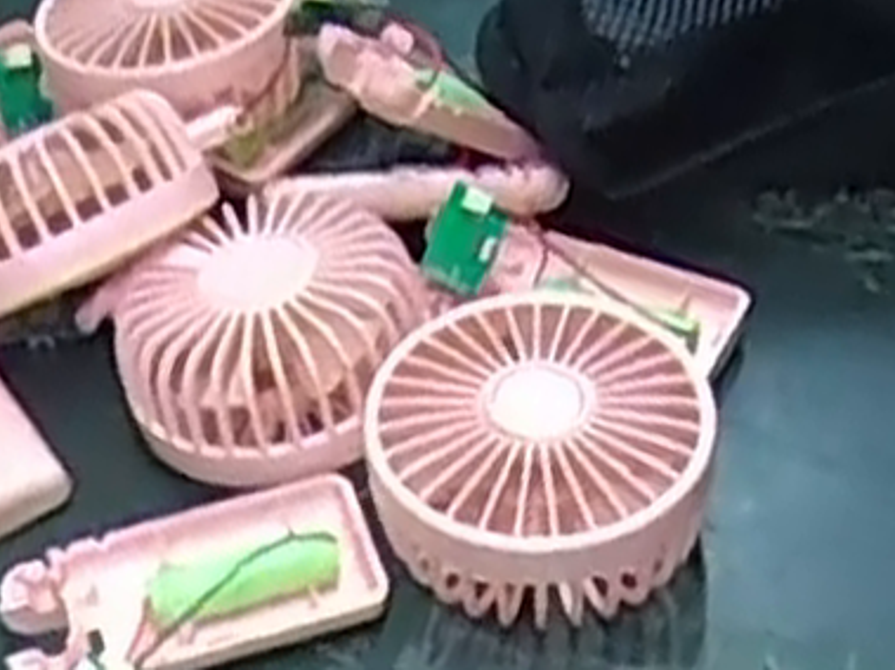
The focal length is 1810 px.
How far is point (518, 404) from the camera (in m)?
0.458
